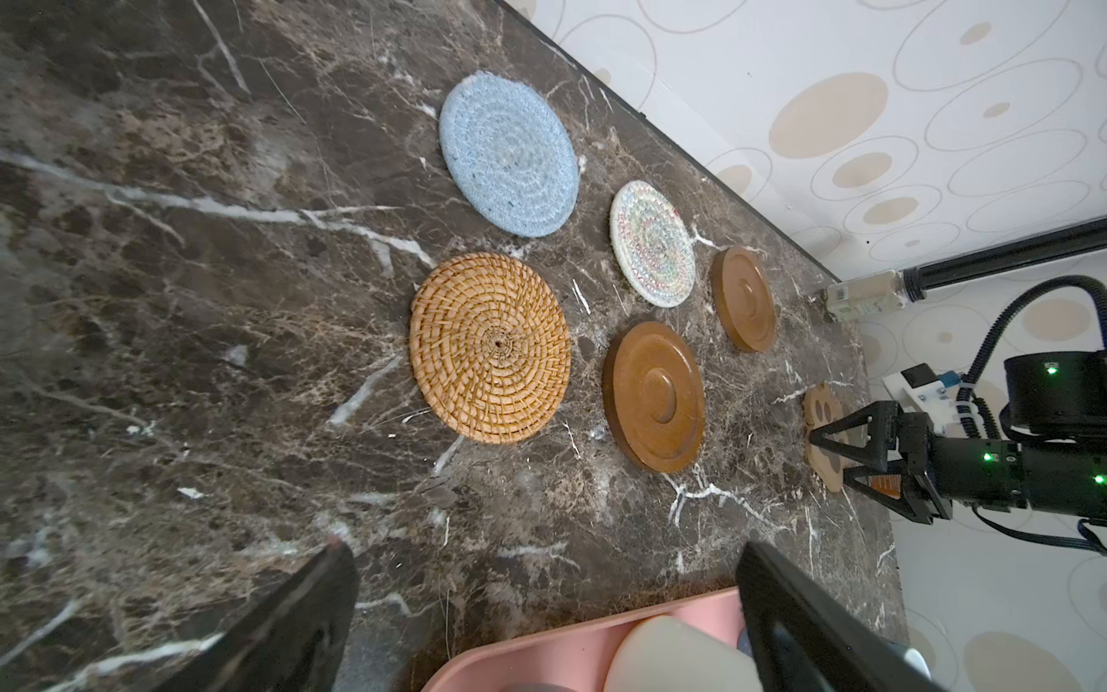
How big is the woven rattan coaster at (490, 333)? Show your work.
True span ~ 10.4 cm
Edge pixels: (490, 253), (490, 442)
Apparent span = 442 - 253 = 189 px
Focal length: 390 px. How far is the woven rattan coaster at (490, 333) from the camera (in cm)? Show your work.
Depth = focal length * true span / apparent span = 390 * 10.4 / 189 = 21.5 cm
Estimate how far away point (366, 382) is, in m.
0.19
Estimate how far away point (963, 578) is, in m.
0.57
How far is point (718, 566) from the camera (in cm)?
32.1
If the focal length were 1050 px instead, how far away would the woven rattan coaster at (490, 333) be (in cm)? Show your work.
Depth = focal length * true span / apparent span = 1050 * 10.4 / 189 = 57.8 cm
